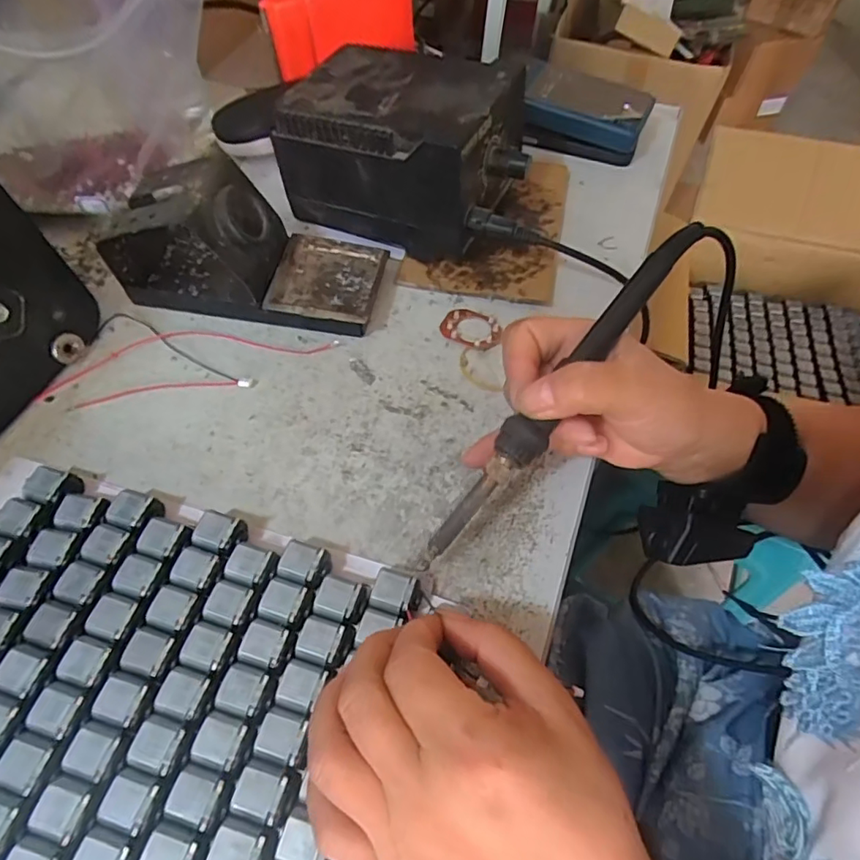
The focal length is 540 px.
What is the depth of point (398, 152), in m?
0.336
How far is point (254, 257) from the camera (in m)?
0.311
